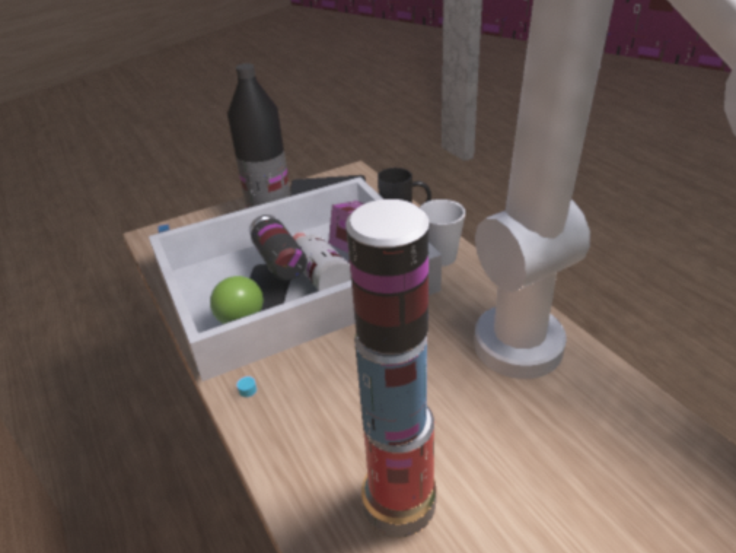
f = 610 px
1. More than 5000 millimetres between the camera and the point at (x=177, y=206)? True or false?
False
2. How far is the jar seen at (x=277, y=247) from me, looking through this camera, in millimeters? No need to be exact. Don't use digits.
Nine hundred seventy millimetres
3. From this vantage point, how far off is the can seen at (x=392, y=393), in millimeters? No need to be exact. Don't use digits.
Five hundred fifty-four millimetres
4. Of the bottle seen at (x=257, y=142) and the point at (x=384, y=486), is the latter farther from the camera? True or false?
False
